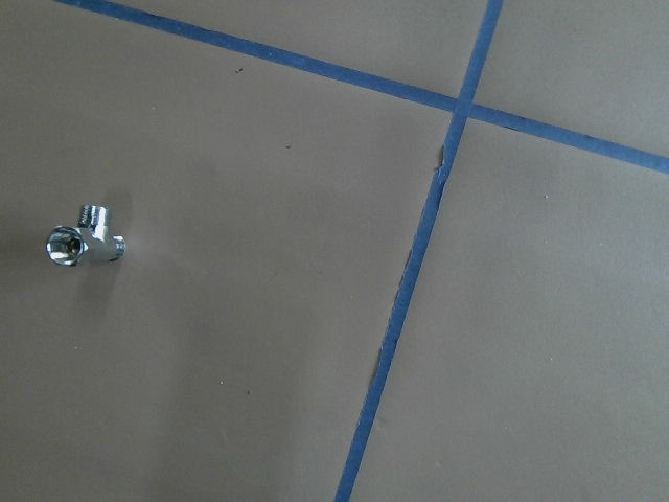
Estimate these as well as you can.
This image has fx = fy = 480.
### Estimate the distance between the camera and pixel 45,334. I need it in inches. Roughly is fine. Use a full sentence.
Pixel 45,334 appears at a camera distance of 14 inches.

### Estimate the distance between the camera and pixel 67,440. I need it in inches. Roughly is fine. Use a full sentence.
Pixel 67,440 appears at a camera distance of 14 inches.

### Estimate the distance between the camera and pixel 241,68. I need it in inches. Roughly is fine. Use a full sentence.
Pixel 241,68 appears at a camera distance of 14 inches.

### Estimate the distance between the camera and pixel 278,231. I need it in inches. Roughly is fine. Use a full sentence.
Pixel 278,231 appears at a camera distance of 14 inches.

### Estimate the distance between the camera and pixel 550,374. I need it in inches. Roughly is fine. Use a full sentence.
Pixel 550,374 appears at a camera distance of 13 inches.

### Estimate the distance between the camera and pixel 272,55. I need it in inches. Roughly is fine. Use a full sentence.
Pixel 272,55 appears at a camera distance of 14 inches.

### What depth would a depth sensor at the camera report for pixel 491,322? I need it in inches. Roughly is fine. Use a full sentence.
The depth at pixel 491,322 is 13 inches.

